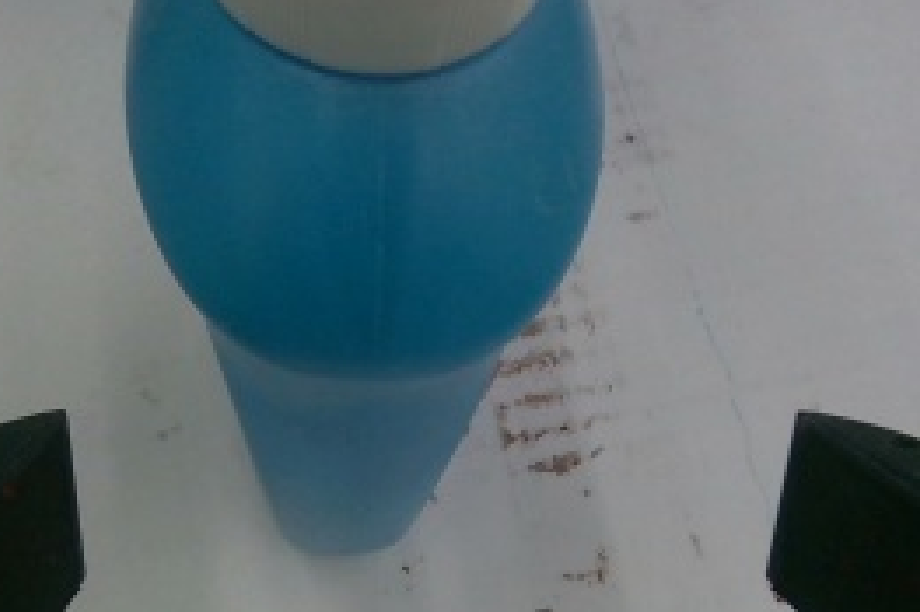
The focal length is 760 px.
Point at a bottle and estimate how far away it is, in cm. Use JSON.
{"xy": [365, 243], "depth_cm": 7.0}
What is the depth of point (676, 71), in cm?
28.2
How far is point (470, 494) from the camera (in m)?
0.229
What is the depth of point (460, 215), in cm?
7.0
